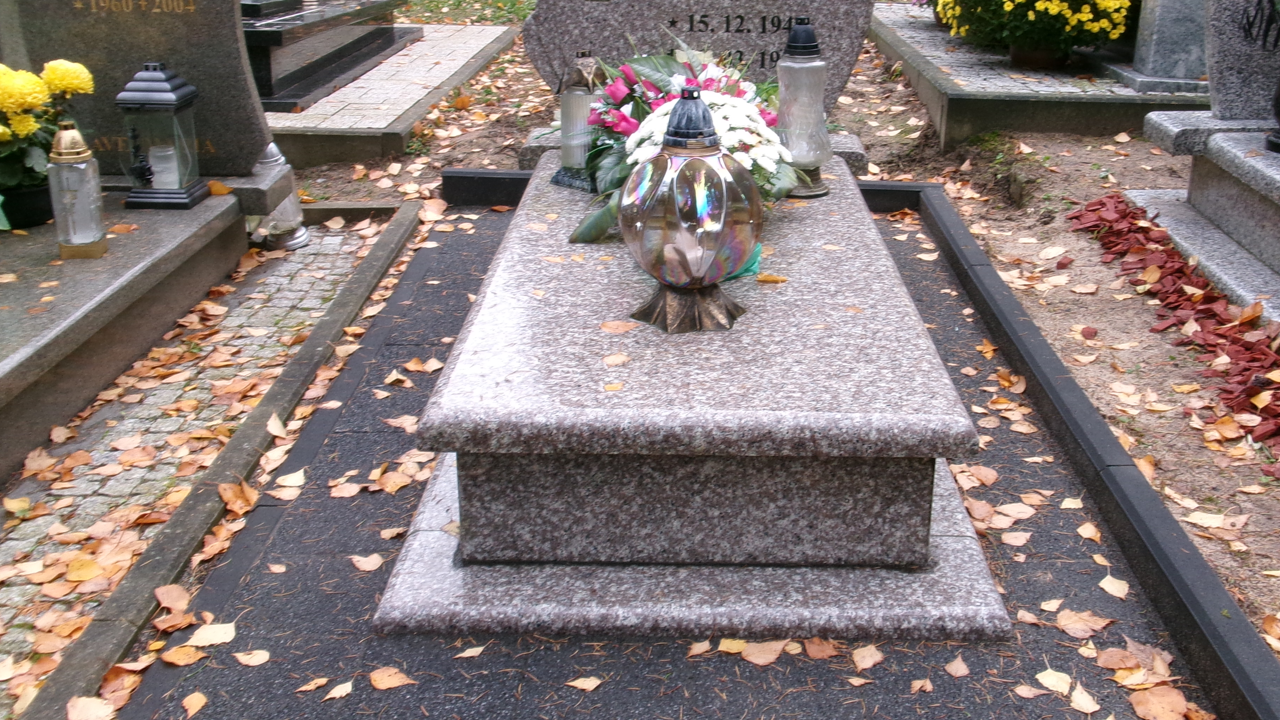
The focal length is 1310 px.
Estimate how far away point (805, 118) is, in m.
2.782
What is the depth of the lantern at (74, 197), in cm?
257.8
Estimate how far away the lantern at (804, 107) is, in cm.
284.3
